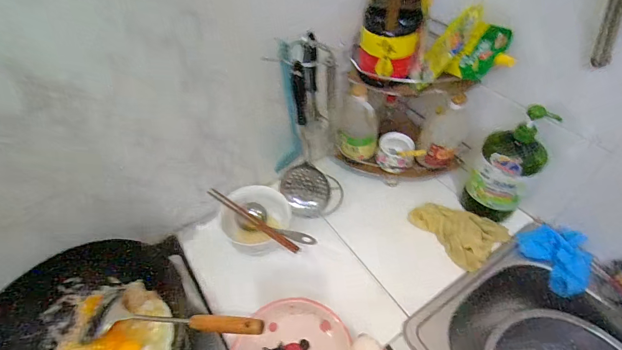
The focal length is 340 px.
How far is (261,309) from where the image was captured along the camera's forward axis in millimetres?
629

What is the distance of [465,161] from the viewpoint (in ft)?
2.641

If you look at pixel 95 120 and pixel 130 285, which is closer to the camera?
pixel 95 120

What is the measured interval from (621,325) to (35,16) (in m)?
1.074

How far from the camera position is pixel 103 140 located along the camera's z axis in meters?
0.569

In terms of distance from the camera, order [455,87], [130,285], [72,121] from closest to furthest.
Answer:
[72,121]
[130,285]
[455,87]

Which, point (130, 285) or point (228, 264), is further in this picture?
point (228, 264)

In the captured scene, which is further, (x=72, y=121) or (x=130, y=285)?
(x=130, y=285)

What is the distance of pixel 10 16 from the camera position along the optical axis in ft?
1.379

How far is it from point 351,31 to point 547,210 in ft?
1.831

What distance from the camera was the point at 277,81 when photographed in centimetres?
70.6

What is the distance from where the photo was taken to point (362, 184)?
0.838 meters

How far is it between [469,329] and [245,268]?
0.446 meters

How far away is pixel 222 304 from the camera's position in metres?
0.674

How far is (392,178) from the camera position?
838 mm

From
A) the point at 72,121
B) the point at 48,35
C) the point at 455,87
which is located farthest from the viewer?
the point at 455,87

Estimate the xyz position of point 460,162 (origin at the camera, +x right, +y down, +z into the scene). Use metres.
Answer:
(0.364, -0.031, 0.821)

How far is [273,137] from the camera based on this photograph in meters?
0.763

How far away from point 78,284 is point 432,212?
27.82 inches

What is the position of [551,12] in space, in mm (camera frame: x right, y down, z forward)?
(402, -271, 560)

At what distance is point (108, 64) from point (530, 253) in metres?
0.856

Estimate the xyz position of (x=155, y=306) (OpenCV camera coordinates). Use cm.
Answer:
(-27.0, 22.7, 58.2)

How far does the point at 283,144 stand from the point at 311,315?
374 mm
